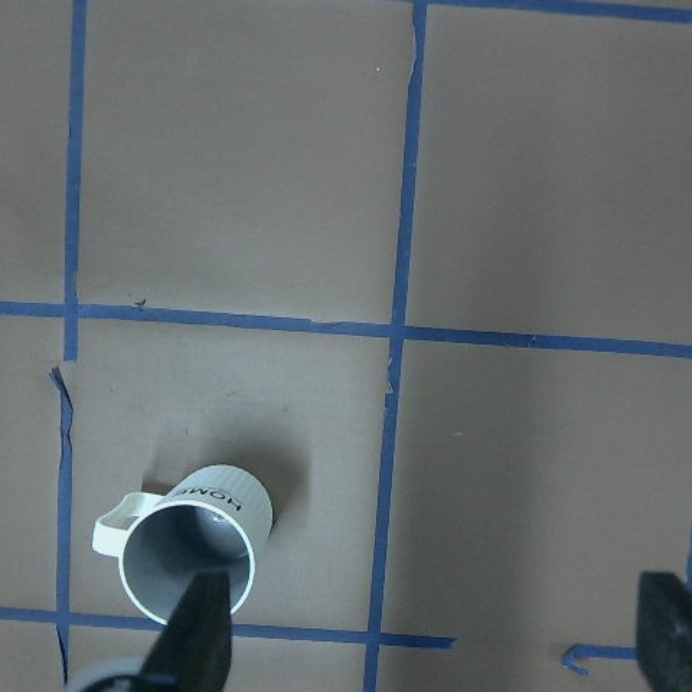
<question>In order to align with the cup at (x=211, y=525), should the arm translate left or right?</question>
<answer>left</answer>
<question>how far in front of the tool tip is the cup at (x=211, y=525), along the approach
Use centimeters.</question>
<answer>33.5</answer>
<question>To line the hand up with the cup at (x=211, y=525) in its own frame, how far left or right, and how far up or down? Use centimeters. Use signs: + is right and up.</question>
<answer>(-14.1, -11.6)</answer>
